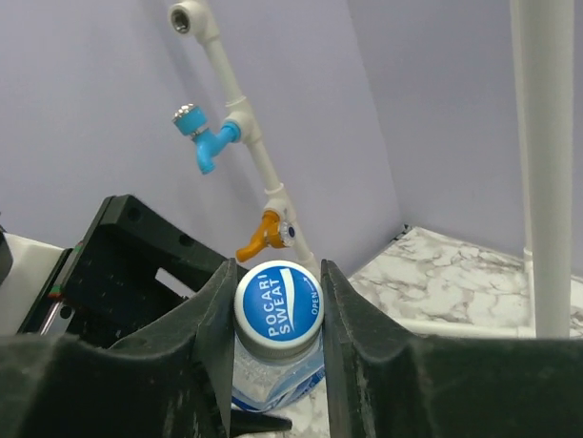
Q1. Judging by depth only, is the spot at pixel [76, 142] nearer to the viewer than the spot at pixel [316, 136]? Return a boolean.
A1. True

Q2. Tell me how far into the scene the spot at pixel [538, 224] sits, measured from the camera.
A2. About 267 mm

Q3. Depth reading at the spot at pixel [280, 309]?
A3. About 116 mm

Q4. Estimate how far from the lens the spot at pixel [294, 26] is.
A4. About 698 mm

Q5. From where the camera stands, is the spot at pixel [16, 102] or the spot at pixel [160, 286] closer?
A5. The spot at pixel [160, 286]

